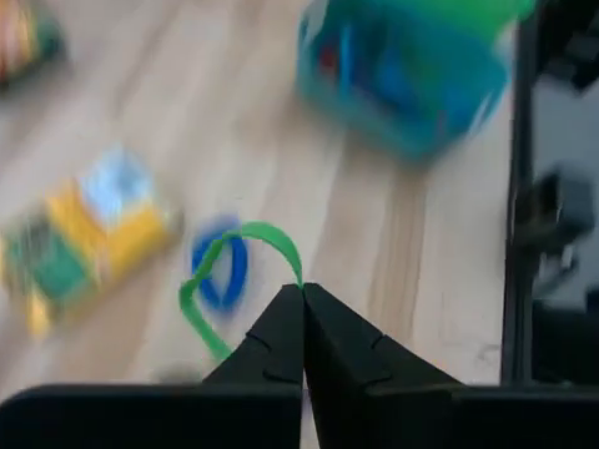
**Question:** Of the two, pixel 145,341 and pixel 442,333, which is closest to the camera?
(A) pixel 145,341
(B) pixel 442,333
**Answer:** A

**Question:** distance pixel 41,60 and pixel 207,161
(A) 15.2 centimeters
(B) 3.5 centimeters
(C) 5.7 centimeters
(D) 9.3 centimeters
**Answer:** A

**Question:** Checking: how far is pixel 190,273 from my camera right now?
(A) 125.3 centimeters
(B) 26.5 centimeters
(C) 57.6 centimeters
(D) 272.6 centimeters
**Answer:** B

**Question:** Estimate depth: pixel 136,359.
(A) 11.9 centimeters
(B) 23.6 centimeters
**Answer:** B

**Question:** Report the depth value at pixel 41,60.
(A) 29.7 centimeters
(B) 55.7 centimeters
(C) 8.4 centimeters
(D) 15.8 centimeters
**Answer:** A

**Question:** From pixel 442,333, how far is pixel 190,273?
(A) 8.0 centimeters
(B) 26.3 centimeters
(C) 11.9 centimeters
(D) 17.7 centimeters
**Answer:** D

**Question:** Length of the straight line joining pixel 136,359 and pixel 125,165?
(A) 13.3 centimeters
(B) 6.3 centimeters
**Answer:** A

**Question:** From where this photo was taken, how far away is pixel 125,165?
(A) 9.6 centimeters
(B) 13.6 centimeters
(C) 27.7 centimeters
(D) 19.4 centimeters
**Answer:** C

